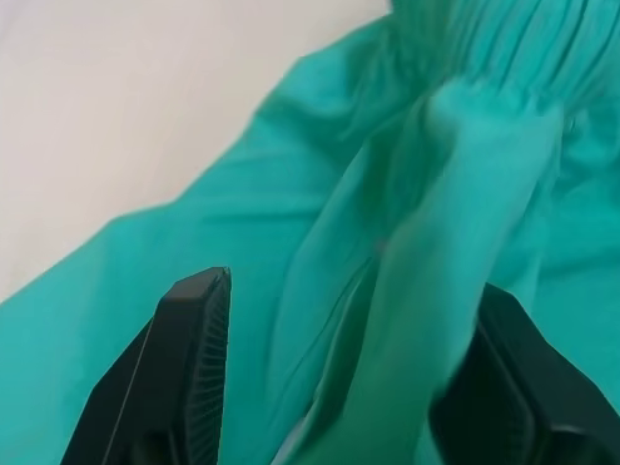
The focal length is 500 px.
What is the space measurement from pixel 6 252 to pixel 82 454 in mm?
172

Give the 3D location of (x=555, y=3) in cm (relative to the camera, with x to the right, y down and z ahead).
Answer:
(4.0, -3.8, 8.3)

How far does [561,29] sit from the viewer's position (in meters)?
0.084

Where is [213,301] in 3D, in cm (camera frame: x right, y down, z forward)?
(-1.6, 1.1, 8.0)

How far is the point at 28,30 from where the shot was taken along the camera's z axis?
0.289 m

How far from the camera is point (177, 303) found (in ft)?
0.251

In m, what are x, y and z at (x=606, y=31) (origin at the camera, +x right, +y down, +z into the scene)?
(0.050, -0.034, 0.085)

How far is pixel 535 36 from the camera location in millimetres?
84

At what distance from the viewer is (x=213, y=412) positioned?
0.077 meters

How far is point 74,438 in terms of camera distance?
60 millimetres

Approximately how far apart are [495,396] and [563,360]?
0.033ft

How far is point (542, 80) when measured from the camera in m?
0.085

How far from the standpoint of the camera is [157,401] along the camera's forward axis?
0.203ft

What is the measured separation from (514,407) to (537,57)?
5.7 cm

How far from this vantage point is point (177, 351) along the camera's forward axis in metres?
0.068
